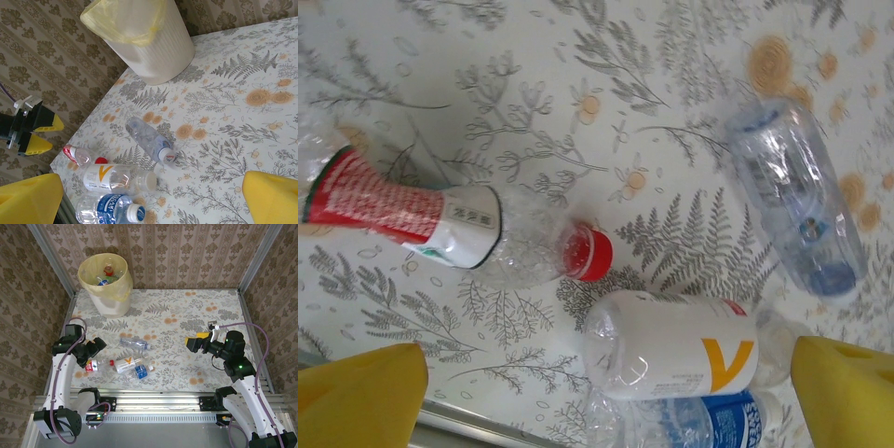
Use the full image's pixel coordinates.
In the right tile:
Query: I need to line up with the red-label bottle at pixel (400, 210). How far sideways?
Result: left: 2.9 inches
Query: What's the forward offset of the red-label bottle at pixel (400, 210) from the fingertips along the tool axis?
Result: approx. 1.9 inches
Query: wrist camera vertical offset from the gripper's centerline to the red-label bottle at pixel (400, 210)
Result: up: 0.8 inches
